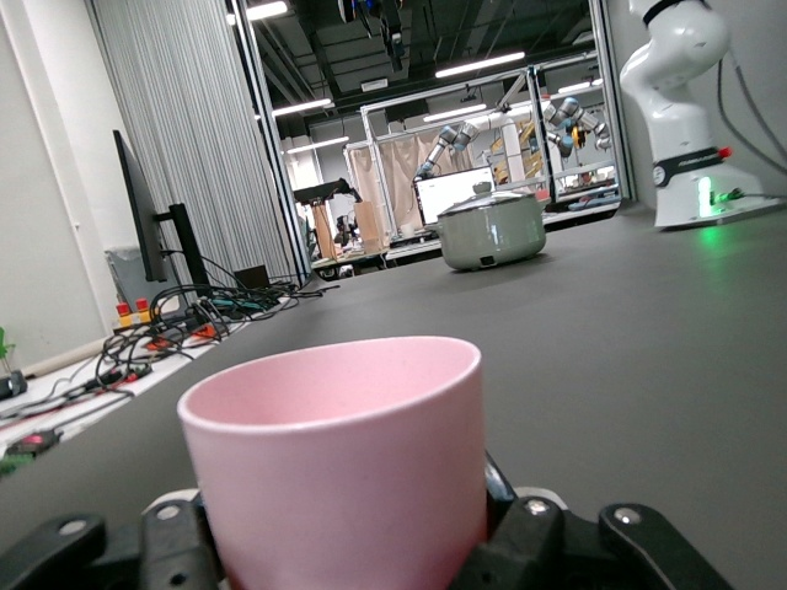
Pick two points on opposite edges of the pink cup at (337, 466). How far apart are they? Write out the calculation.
Actual size ≈ 6.1 cm
Edge pixels: (197, 472), (483, 460)
Size in pixels = √((483 - 197)² + (472 - 460)²) = 286 px
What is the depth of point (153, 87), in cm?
272.6
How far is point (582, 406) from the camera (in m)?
0.300
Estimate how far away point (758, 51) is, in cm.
92.1
